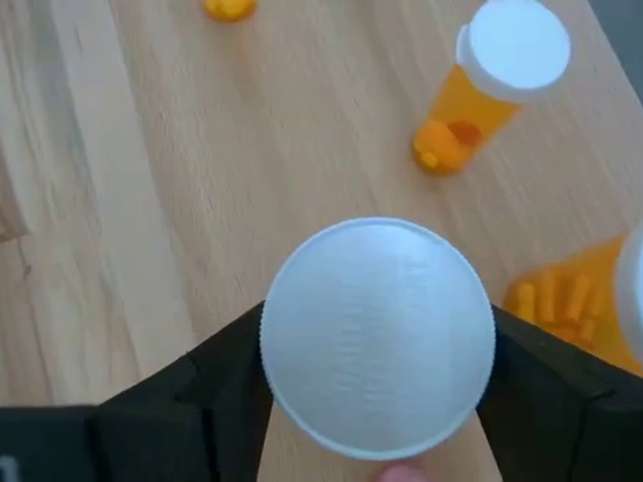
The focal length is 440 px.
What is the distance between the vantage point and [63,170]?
304 millimetres

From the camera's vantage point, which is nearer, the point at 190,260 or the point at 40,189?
the point at 190,260

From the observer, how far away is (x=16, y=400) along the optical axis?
0.27m

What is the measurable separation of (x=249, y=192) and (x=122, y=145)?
20.1 cm

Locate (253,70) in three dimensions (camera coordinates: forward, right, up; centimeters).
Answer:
(16.9, -2.6, 6.6)

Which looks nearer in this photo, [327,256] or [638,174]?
[327,256]

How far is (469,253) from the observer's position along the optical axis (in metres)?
0.16

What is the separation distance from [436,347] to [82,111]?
32.7 cm

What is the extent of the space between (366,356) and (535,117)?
0.460 ft

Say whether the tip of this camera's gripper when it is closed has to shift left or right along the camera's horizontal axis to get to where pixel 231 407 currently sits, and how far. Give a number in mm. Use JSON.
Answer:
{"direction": "left", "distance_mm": 27}

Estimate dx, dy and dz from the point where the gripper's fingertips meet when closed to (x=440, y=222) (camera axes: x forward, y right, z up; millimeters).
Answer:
(50, 32, 26)

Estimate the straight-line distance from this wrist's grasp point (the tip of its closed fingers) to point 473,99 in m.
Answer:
0.07

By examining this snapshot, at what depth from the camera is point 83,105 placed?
1.041ft

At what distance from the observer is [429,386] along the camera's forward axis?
79 mm

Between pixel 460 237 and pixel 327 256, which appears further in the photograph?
pixel 460 237

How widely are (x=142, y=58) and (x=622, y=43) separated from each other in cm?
172.3

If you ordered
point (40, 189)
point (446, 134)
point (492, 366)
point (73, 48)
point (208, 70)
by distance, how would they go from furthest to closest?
point (73, 48) > point (40, 189) > point (208, 70) > point (446, 134) > point (492, 366)

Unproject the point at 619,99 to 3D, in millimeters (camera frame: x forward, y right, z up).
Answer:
(178, 124, 59)

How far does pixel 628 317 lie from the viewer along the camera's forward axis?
0.09 meters

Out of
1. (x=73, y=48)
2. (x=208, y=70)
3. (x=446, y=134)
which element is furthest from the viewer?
(x=73, y=48)

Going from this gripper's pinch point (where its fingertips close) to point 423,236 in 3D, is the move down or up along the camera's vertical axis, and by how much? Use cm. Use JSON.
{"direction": "up", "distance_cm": 2.0}

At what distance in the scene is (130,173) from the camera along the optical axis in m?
0.31

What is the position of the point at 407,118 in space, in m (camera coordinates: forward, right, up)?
(0.168, 0.034, 0.048)

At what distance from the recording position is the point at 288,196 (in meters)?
0.16

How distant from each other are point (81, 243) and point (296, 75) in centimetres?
20.8

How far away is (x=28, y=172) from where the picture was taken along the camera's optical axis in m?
0.30

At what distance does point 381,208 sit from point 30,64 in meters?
0.31
